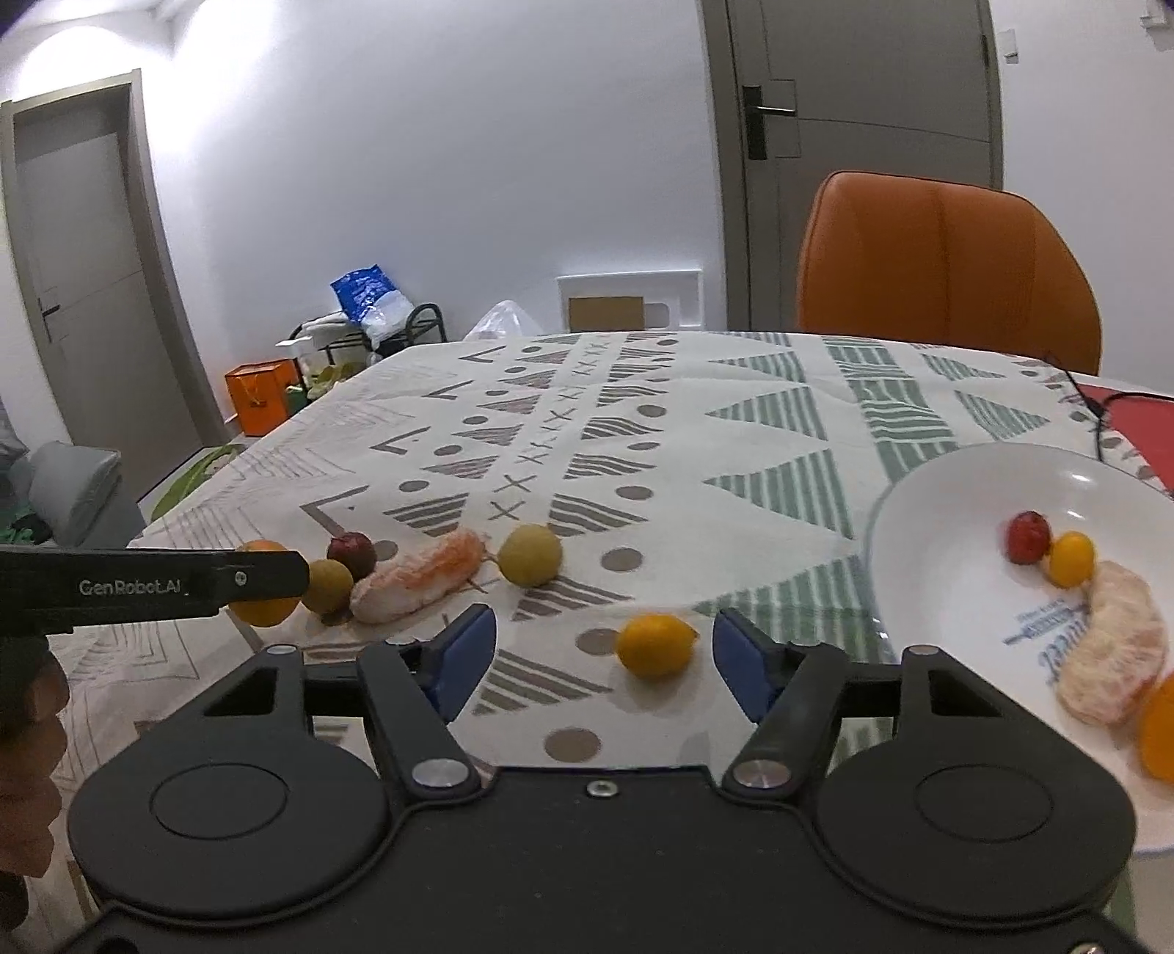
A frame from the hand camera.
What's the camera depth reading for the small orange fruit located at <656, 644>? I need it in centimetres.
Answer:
18.1 centimetres
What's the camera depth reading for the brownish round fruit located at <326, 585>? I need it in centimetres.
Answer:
22.2 centimetres
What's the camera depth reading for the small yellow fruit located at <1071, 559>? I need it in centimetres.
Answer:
16.7 centimetres
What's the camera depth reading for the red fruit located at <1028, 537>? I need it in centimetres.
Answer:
18.5 centimetres
